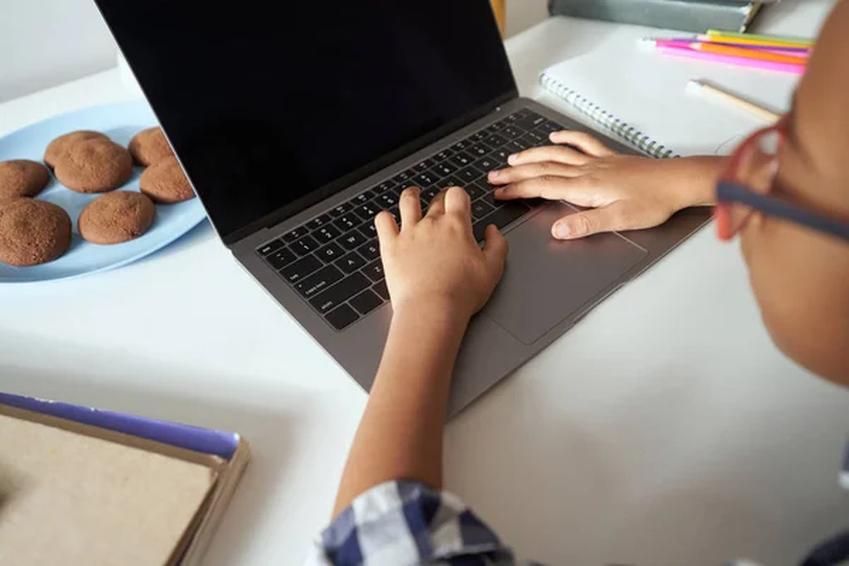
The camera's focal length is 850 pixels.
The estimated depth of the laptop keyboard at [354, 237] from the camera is 64.7 centimeters.
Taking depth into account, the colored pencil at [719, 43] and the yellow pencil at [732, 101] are 9.7 centimeters apart.
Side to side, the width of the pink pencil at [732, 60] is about 0.7 centimeters.
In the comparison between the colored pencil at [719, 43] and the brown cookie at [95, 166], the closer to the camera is the brown cookie.
